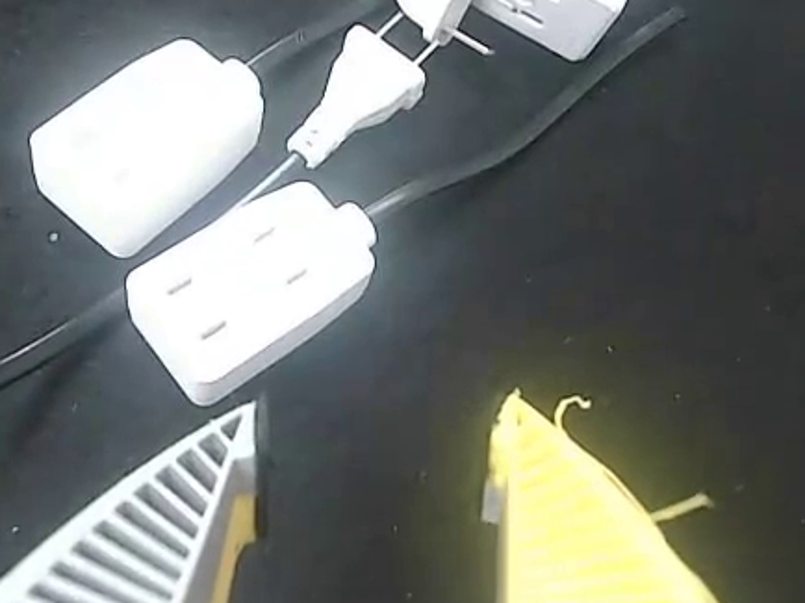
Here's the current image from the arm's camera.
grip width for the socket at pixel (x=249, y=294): 31 mm
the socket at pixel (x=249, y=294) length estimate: 57 mm
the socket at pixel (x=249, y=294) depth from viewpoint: 176 mm
